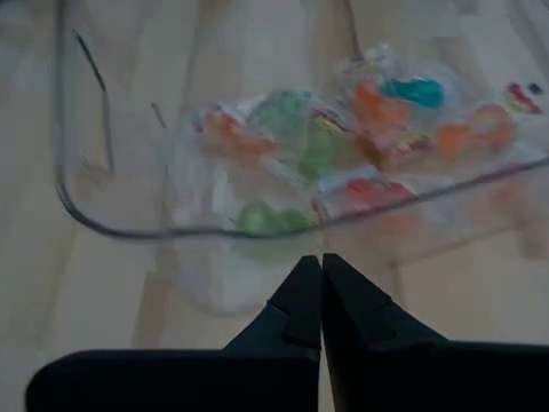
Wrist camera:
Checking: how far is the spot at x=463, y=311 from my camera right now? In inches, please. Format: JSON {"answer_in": 7.5}
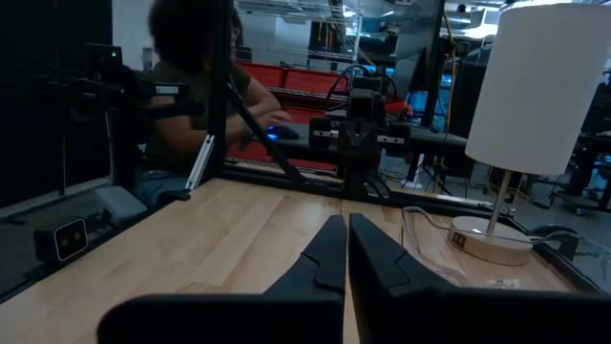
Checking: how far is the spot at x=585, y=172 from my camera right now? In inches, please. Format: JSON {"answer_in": 144.1}
